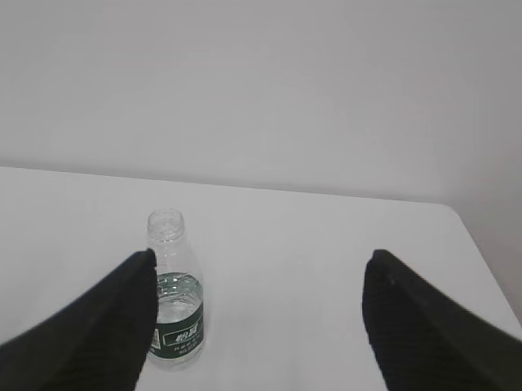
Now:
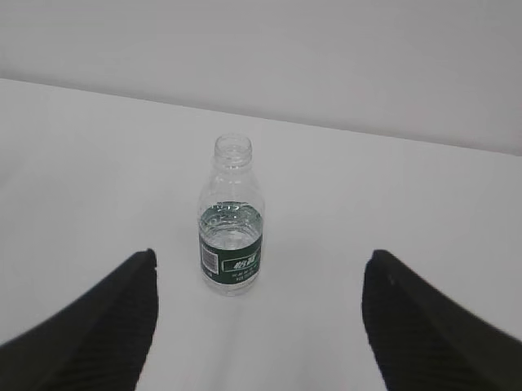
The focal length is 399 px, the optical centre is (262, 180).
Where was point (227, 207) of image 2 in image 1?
[165, 279]
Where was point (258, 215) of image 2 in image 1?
[197, 283]
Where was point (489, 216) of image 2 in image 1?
[419, 260]
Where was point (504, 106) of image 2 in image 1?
[421, 158]
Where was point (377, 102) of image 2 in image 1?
[310, 161]
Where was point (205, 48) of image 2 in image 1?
[144, 122]
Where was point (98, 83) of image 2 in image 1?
[37, 160]
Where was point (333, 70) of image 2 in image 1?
[266, 135]
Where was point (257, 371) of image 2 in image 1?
out of view
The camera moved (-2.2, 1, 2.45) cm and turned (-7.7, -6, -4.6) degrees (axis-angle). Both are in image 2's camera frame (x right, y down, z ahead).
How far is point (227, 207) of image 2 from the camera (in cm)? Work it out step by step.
In image 1: (165, 279)
Lens distortion: small
Corrected for the turn = (165, 279) rotated by (7.7, 6, 4.6) degrees = (205, 216)
Shift in x = 205 - 227 = -22 px
Pixels from centre = 205 - 262 = -57 px
Depth = (focal length * move right - pixels from centre * move ahead) / shift = (399 * (-2.2) - (-57) * 2.45) / (-22) = (-877.8 - (-139.65)) / (-22) = -738.15 / (-22) = 33.6 cm
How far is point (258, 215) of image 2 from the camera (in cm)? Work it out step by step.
In image 1: (197, 283)
Lens distortion: small
Corrected for the turn = (197, 283) rotated by (7.7, 6, 4.6) degrees = (235, 223)
Shift in x = 235 - 258 = -23 px
Pixels from centre = 235 - 262 = -27 px
Depth = (focal length * move right - pixels from centre * move ahead) / shift = (399 * (-2.2) - (-27) * 2.45) / (-23) = (-877.8 - (-66.15)) / (-23) = -811.65 / (-23) = 35.3 cm
